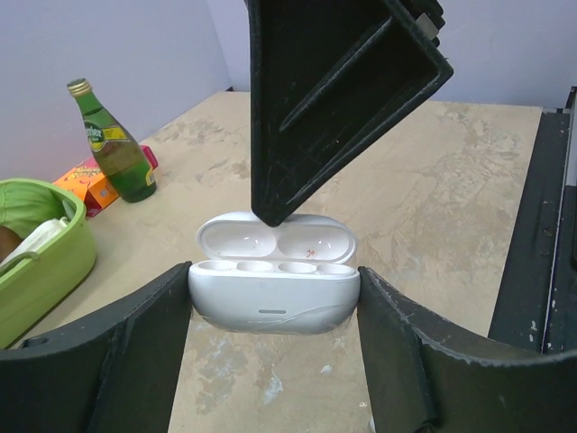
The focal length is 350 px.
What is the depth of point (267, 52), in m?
0.108
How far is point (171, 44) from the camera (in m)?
0.756
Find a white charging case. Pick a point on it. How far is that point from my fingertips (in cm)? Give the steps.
Where the fingertips would meet: at (274, 277), depth: about 14.8 cm
White charging case: at (279, 280), depth: about 12.7 cm
Forward = object depth - fingertip depth = 12.7 - 14.8 = -2.1 cm
Right of the fingertips: about 0.3 cm
Down from the fingertips: about -0.3 cm
Total distance = sqrt(forward^2 + right^2 + down^2) = sqrt((-2.1)^2 + 0.3^2 + (-0.3)^2) = 2.1 cm
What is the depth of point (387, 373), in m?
0.103
